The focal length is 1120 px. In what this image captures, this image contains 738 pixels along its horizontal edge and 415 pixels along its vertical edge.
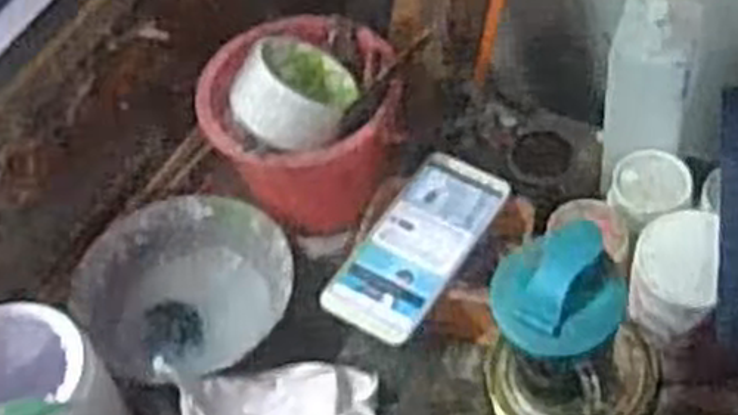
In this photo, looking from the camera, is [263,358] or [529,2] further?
[529,2]

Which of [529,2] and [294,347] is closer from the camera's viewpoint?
[294,347]

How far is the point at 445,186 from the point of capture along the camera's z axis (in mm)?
891

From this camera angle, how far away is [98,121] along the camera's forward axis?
3.110 feet

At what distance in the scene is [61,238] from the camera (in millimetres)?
955

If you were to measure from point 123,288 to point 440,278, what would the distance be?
24.3 centimetres

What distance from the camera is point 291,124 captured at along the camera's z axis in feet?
2.781

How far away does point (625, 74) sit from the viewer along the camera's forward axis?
2.624 ft

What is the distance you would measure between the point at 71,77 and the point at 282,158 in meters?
0.178

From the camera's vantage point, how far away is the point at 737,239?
0.775 meters

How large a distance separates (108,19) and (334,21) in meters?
0.173

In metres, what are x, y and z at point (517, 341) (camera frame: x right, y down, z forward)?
(0.081, 0.073, 0.610)

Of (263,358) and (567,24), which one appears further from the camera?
(567,24)

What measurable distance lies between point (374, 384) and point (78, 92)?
321 mm

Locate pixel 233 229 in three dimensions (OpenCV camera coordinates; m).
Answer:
(-0.102, 0.016, 0.906)

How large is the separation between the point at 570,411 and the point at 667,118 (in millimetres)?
257

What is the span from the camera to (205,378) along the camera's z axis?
2.720 feet

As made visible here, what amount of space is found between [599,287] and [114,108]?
49.4cm

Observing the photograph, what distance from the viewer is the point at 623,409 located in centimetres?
67.4

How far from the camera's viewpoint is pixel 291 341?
0.860 m

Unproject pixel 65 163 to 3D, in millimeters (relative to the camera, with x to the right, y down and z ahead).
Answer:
(-232, -36, 925)
